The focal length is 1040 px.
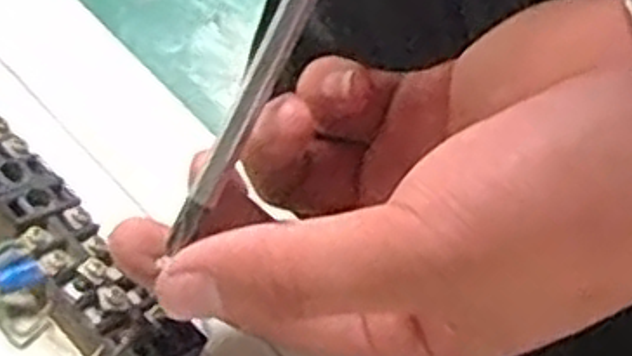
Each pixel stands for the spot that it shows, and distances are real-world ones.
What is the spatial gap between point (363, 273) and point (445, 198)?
0.02 metres

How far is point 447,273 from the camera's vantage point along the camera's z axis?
216 mm

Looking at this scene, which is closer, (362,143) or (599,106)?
(599,106)

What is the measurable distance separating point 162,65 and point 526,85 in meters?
1.24

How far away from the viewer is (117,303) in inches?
10.34

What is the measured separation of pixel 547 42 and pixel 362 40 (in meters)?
0.38

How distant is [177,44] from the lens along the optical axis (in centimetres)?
145.4

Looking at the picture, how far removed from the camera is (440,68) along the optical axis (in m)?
0.28

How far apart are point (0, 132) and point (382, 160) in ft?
0.35

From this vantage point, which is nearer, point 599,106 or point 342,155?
point 599,106

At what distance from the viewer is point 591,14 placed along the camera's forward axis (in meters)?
0.24

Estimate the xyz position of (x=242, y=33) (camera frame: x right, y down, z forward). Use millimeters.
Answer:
(-103, -200, 1450)

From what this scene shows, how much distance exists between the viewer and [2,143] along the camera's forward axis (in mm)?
288

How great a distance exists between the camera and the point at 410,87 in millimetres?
286

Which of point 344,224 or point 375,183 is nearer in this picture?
point 344,224

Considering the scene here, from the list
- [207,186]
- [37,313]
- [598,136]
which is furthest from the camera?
[37,313]

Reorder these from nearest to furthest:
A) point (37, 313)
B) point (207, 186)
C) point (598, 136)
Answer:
point (598, 136), point (207, 186), point (37, 313)

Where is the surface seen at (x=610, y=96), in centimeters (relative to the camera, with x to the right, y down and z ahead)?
(6.1, -1.7, 22.0)

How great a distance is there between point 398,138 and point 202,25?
47.78 inches

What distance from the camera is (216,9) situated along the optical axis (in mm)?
1470

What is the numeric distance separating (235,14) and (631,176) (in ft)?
4.23

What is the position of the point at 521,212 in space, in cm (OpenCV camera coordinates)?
(4.2, 0.7, 21.4)

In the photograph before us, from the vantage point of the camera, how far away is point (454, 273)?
0.708 feet
